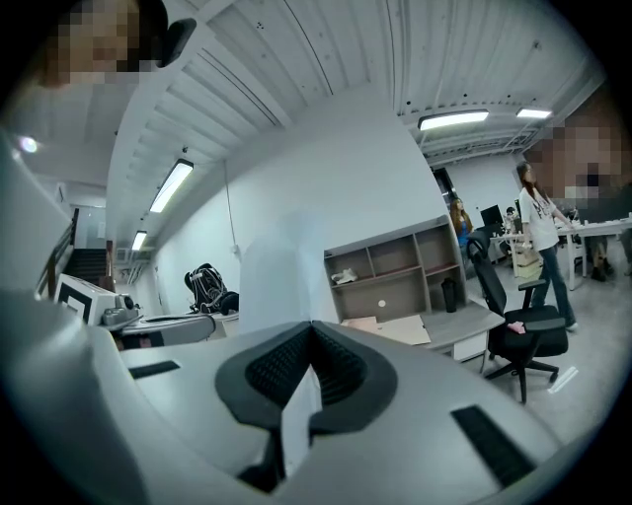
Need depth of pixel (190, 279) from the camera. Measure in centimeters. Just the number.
121.8
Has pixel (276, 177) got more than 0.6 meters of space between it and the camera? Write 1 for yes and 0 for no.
1
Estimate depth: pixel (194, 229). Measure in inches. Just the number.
78.9
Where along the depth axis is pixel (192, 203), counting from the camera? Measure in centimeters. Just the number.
205.3
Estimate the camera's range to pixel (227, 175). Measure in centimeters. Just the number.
168.3
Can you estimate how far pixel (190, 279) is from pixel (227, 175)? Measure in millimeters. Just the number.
1368
